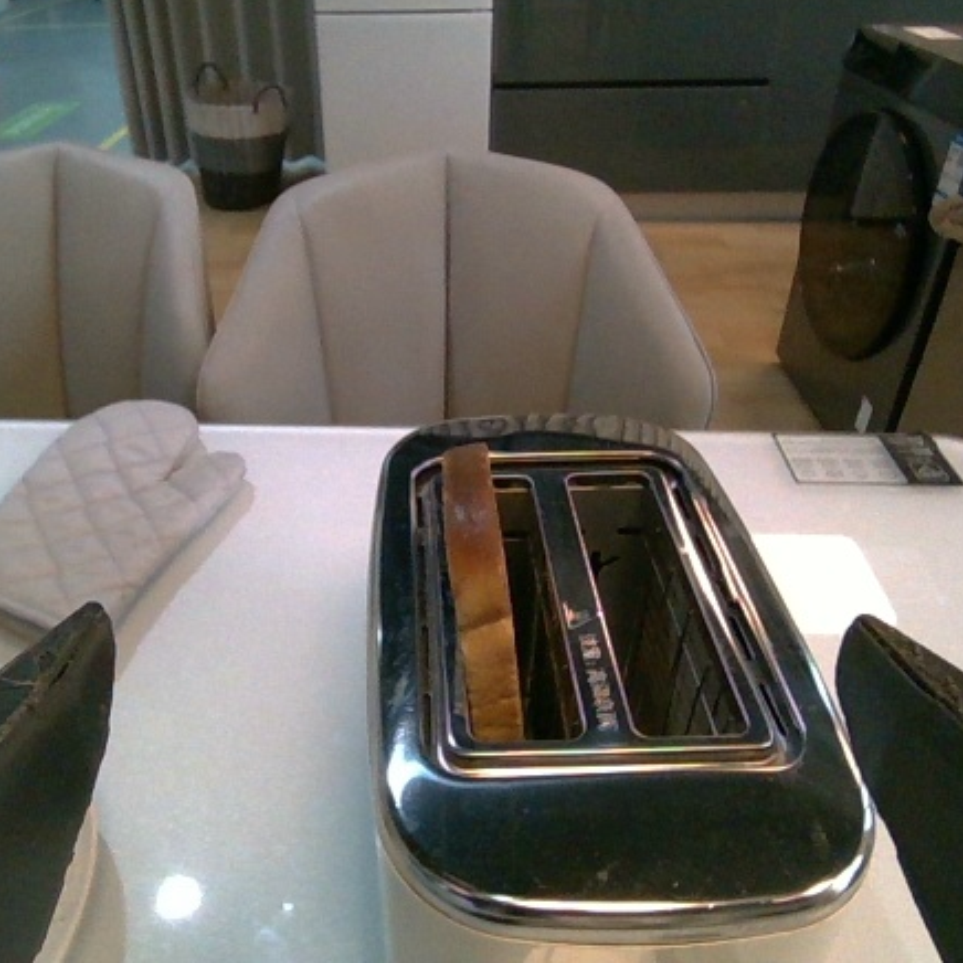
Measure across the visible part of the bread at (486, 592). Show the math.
True size ≈ 2.0 cm
Opposite edges: (452, 597), (509, 590)
Size in the image = √((509 - 452)² + (597 - 590)²) = 57 px
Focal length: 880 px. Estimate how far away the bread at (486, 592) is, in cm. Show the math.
Distance = focal length × true size / size in the image = 880 × 2.0 / 57 = 30.9 cm
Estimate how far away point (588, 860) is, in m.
0.241
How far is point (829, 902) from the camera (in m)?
0.235
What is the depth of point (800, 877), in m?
0.236
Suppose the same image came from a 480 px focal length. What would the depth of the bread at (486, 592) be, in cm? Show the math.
Distance = focal length × true size / size in the image = 480 × 2.0 / 57 = 16.8 cm
